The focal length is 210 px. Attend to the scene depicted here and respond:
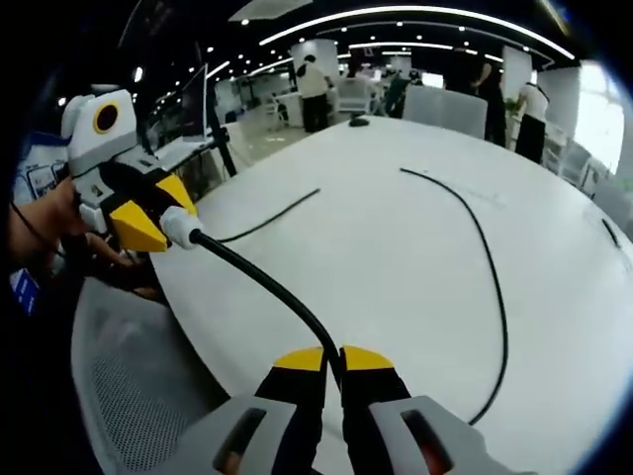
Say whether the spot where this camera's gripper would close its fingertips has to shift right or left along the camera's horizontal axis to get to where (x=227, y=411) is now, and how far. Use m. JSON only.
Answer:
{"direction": "left", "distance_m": 0.034}

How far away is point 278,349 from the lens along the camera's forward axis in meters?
0.225

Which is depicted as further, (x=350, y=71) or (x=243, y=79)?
(x=243, y=79)

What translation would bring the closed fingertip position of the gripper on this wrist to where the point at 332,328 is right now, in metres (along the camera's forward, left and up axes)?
(0.113, -0.004, -0.036)

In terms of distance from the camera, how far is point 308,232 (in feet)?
1.198

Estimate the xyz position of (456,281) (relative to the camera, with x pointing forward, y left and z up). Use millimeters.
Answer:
(256, -187, -50)

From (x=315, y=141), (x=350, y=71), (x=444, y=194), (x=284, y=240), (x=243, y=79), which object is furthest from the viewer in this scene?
(x=243, y=79)

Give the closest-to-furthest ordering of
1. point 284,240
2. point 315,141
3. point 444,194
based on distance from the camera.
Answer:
point 284,240, point 444,194, point 315,141

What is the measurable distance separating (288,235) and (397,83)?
2.776 m

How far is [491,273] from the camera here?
251 millimetres

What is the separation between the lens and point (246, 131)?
162.57 inches

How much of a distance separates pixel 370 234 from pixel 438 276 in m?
0.132

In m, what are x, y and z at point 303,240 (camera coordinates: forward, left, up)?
(0.351, 0.038, 0.010)

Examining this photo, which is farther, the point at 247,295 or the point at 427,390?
the point at 247,295

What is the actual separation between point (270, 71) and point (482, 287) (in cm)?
624.2

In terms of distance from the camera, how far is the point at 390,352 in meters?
0.207

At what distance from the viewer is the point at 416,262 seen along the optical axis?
11.40 inches

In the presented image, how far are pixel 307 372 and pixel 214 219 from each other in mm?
463

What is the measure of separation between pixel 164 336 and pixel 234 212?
31.1 cm

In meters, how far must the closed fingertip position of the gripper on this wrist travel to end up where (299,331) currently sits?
0.127

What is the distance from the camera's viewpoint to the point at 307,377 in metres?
0.071

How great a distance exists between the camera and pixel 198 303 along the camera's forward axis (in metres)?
0.281

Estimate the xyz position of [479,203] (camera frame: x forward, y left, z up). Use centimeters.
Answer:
(37.1, -34.4, 9.7)

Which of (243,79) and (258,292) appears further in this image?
(243,79)

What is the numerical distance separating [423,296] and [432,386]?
0.392 feet

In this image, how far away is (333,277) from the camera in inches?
11.49

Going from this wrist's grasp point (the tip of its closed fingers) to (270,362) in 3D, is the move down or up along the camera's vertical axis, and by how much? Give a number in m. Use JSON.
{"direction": "down", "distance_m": 0.075}
